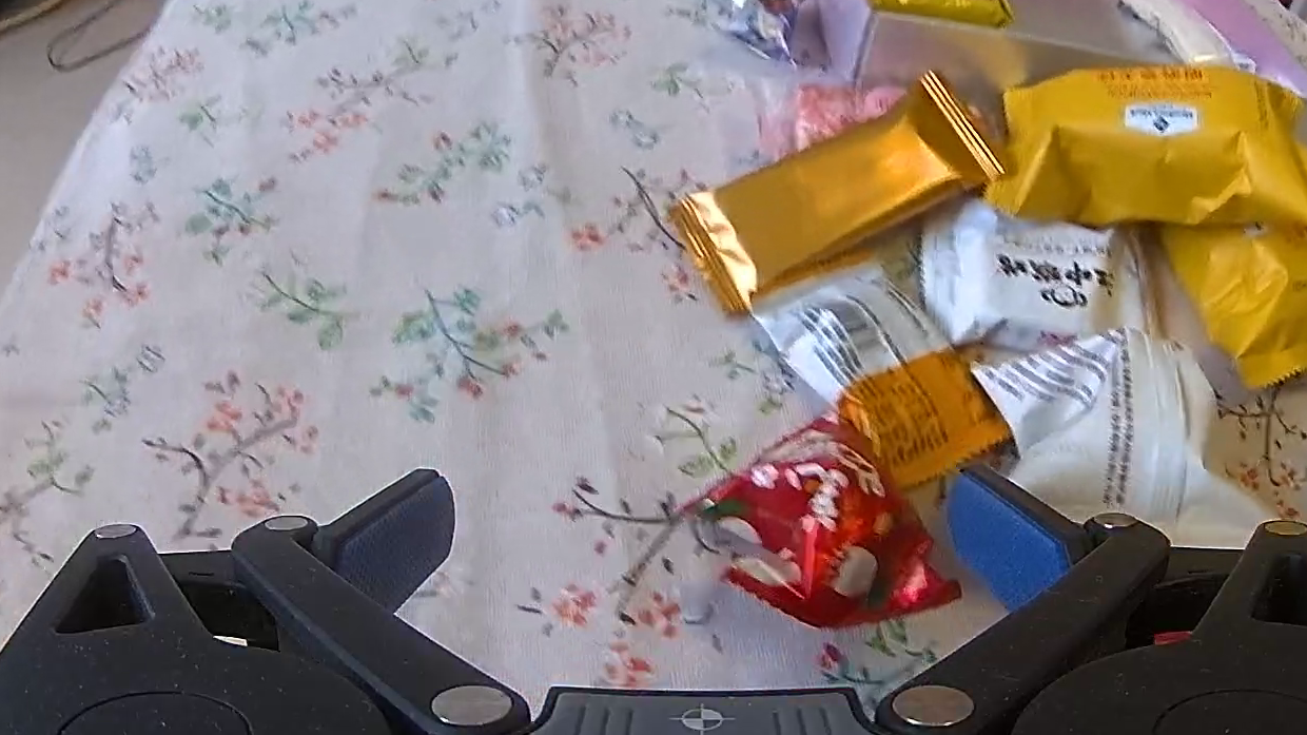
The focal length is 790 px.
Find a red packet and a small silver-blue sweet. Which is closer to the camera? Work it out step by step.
Red packet: pixel (819, 544), depth ≈ 15.3 cm
Small silver-blue sweet: pixel (766, 22), depth ≈ 31.0 cm
Depths: 15.3 < 31.0
Answer: red packet
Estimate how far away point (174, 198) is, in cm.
24.2
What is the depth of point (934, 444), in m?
0.194
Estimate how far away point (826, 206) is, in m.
0.237
